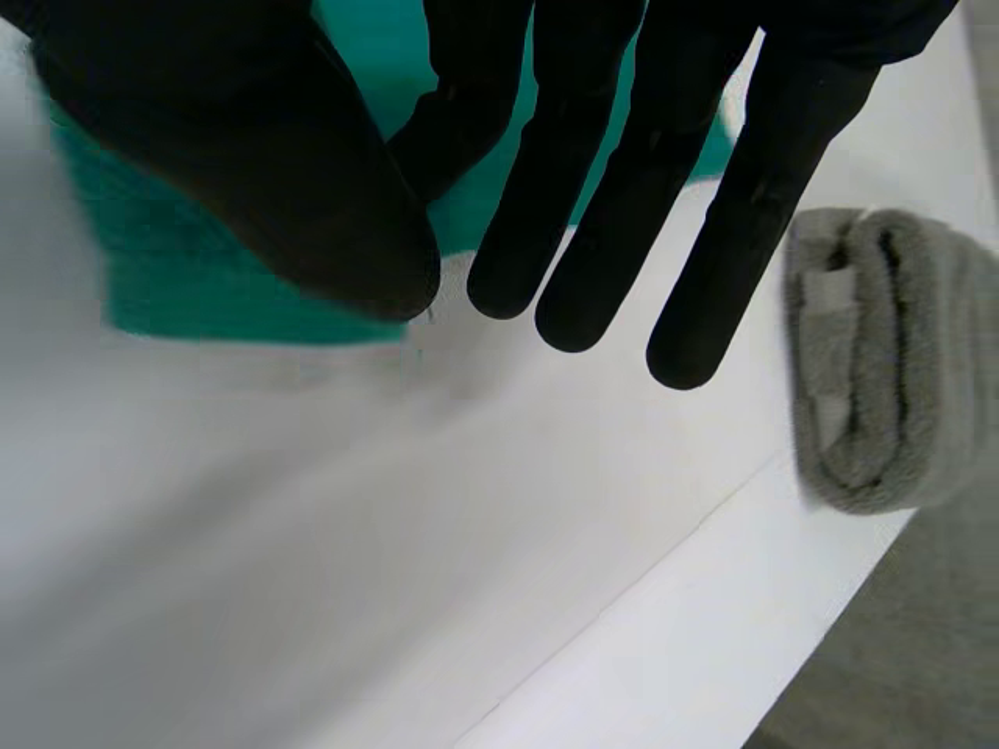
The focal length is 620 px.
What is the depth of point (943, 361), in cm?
32.2
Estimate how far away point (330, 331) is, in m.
0.205
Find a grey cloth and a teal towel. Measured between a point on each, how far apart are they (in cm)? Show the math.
Grey cloth: pixel (893, 292), depth ~ 33.2 cm
Teal towel: pixel (181, 280), depth ~ 17.9 cm
Offset in the image plane ~ 30.9 cm
Depth offset = 33.2 - 17.9 = 15.3 cm
Straight-line distance = sqrt(offset in the image plane**2 + depth offset**2) = sqrt(30.9**2 + 15.3**2) = 34.5 cm
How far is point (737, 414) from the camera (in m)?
0.335
